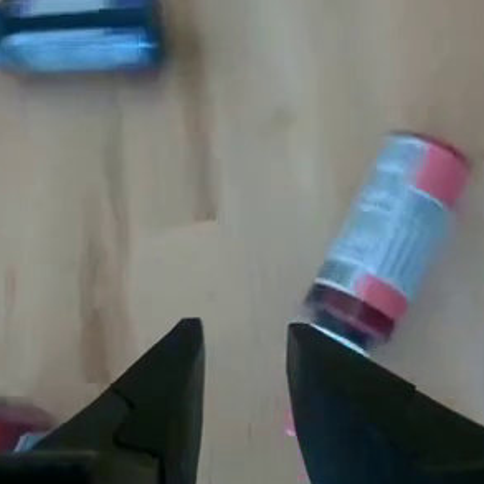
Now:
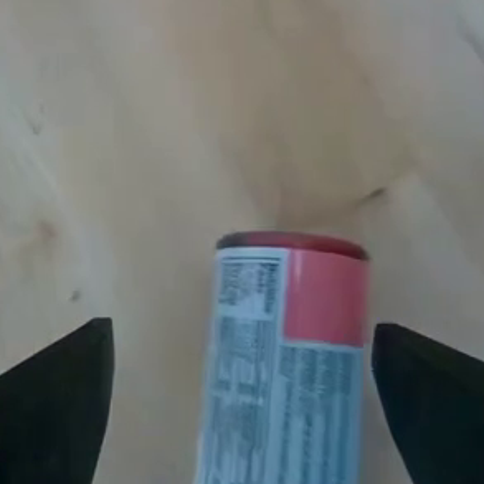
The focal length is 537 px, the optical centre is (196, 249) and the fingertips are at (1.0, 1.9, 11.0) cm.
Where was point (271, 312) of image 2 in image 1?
[405, 171]
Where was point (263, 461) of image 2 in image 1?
[378, 242]
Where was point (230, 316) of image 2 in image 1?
[381, 168]
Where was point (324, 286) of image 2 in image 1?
[437, 167]
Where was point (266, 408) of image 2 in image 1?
[388, 217]
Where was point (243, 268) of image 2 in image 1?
[396, 146]
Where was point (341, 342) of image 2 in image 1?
[438, 199]
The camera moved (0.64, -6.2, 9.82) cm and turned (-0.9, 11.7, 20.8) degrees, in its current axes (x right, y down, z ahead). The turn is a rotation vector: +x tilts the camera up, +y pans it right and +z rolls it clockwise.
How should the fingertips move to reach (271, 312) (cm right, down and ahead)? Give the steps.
Same point in image 1: (405, 171)
Lens distortion: small
Corrected for the turn = (405, 171) rotated by (0.9, -11.7, -20.8) degrees = (249, 120)
Disparity in y = 120 - 312 = -192 px
Pixels from centre = 120 - 249 = -129 px
Depth = (focal length · move down - pixels from centre · move ahead) / disparity = (537 · (-6.2) - (-129) · 9.82) / (-192) = (-3329.4 - (-1266.78)) / (-192) = -2062.62 / (-192) = 10.7 cm
Right of the camera = (x - centre x) · depth / focal length = (271 - 196) · 10.7 / 537 = 1.5 cm
Down from the camera = (y - centre y) · depth / focal length = (312 - 249) · 10.7 / 537 = 1.3 cm
Offset = (right, down, depth) - fingertips = (1.5, 1.3, 10.7) - (1.0, 1.9, 11.0) = (0.5, -0.6, -0.3) cm
Would closing now pinch that exact spot? yes
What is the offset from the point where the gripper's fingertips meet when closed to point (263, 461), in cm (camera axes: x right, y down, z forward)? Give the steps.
Same point in image 1: (378, 242)
Lens distortion: small
Corrected for the turn = (378, 242) rotated by (0.9, -11.7, -20.8) degrees = (250, 192)
Disparity in y = 192 - 461 = -269 px
Pixels from centre = 192 - 249 = -57 px
Depth = (focal length · move down - pixels from centre · move ahead) / disparity = (537 · (-6.2) - (-57) · 9.82) / (-269) = (-3329.4 - (-559.74)) / (-269) = -2769.66 / (-269) = 10.3 cm
Right of the camera = (x - centre x) · depth / focal length = (263 - 196) · 10.3 / 537 = 1.3 cm
Down from the camera = (y - centre y) · depth / focal length = (461 - 249) · 10.3 / 537 = 4.1 cm
Offset = (right, down, depth) - fingertips = (1.3, 4.1, 10.3) - (1.0, 1.9, 11.0) = (0.3, 2.2, -0.7) cm
Would closing now pinch that exact spot? no
